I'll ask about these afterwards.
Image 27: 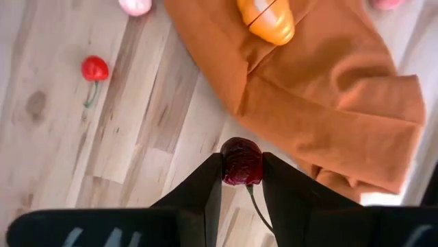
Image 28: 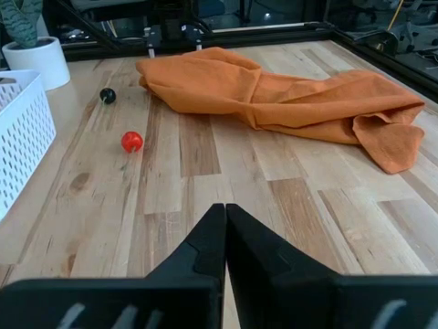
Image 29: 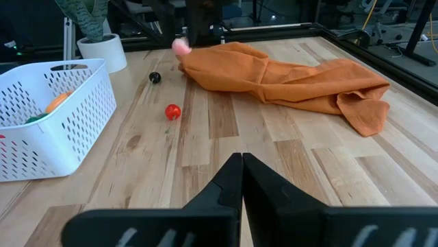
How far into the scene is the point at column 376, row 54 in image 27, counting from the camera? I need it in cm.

The picture puts the point at column 376, row 54 in image 27 at a depth of 24.4 cm.

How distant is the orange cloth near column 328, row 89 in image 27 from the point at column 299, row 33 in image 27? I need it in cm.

From the point at column 299, row 33 in image 27 to the orange cloth near column 328, row 89 in image 27 it is 6.8 cm.

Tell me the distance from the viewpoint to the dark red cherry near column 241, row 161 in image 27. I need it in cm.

From the look of it, the dark red cherry near column 241, row 161 in image 27 is 10.0 cm from the camera.

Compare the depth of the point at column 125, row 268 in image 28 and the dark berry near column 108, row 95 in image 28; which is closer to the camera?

When the point at column 125, row 268 in image 28 and the dark berry near column 108, row 95 in image 28 are compared by distance to the camera, the closer is the point at column 125, row 268 in image 28.

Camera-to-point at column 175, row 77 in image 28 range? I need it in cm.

The distance from the camera to the point at column 175, row 77 in image 28 comes out to 46.9 cm.

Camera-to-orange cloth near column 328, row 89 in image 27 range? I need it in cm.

The range from the camera to the orange cloth near column 328, row 89 in image 27 is 22.7 cm.

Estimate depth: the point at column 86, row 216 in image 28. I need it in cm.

The camera is separated from the point at column 86, row 216 in image 28 by 27.1 cm.

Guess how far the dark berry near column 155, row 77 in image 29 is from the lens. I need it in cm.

From where the picture was taken, the dark berry near column 155, row 77 in image 29 is about 47.4 cm away.

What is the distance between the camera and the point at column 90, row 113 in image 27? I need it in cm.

The z-distance from the camera to the point at column 90, row 113 in image 27 is 24.3 cm.

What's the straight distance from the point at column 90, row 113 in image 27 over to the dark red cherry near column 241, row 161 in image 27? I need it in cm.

From the point at column 90, row 113 in image 27 to the dark red cherry near column 241, row 161 in image 27 it is 21.1 cm.

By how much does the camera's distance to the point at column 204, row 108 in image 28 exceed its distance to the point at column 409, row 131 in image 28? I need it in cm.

Along the optical axis, the point at column 204, row 108 in image 28 is offset behind the point at column 409, row 131 in image 28 by 6.1 cm.

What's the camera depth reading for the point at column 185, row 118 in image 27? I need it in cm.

The distance between the lens and the point at column 185, row 118 in image 27 is 25.2 cm.

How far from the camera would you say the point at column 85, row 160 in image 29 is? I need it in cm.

The distance between the lens and the point at column 85, row 160 in image 29 is 29.9 cm.

